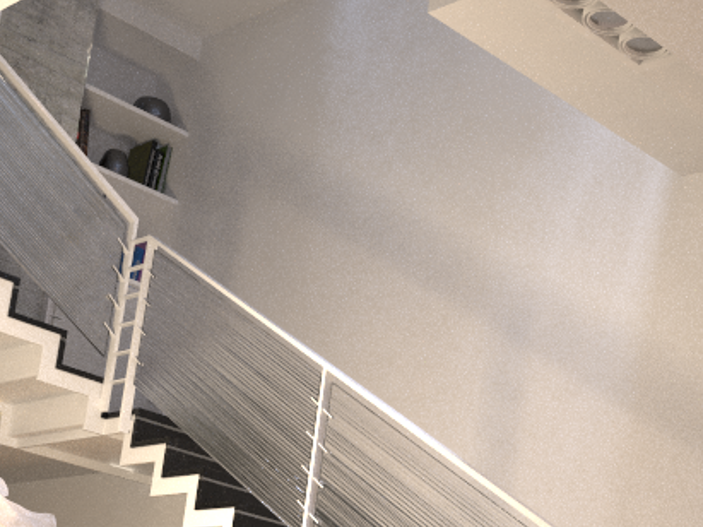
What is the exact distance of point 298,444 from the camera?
20.8 feet

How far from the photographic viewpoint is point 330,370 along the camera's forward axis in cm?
631

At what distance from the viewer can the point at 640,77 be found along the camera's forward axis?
5786 mm

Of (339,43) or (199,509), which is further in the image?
(339,43)

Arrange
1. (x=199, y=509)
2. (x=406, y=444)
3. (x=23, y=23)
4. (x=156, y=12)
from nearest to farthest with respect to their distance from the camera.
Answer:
1. (x=406, y=444)
2. (x=199, y=509)
3. (x=23, y=23)
4. (x=156, y=12)

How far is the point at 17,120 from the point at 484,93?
2253 mm

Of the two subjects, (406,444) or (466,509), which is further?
(406,444)

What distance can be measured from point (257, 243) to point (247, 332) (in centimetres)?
188

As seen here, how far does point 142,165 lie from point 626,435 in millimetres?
4294

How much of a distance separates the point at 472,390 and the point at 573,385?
61 centimetres

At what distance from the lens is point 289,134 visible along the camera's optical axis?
8785 millimetres

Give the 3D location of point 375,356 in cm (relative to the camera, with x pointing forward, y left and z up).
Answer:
(763, -12, -46)

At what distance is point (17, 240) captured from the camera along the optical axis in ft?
24.2

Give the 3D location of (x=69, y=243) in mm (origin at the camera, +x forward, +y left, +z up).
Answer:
(7572, 1369, 85)

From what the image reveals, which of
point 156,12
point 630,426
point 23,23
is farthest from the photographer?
point 156,12

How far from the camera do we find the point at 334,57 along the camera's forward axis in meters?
8.70

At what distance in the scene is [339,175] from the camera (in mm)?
8323

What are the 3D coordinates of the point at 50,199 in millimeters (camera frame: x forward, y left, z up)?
(7548, 1448, 296)

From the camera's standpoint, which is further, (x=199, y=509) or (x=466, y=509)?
(x=199, y=509)

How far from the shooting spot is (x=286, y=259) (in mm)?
8438

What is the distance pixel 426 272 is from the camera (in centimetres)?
755

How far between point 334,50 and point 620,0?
415 centimetres

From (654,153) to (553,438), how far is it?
4.23 feet
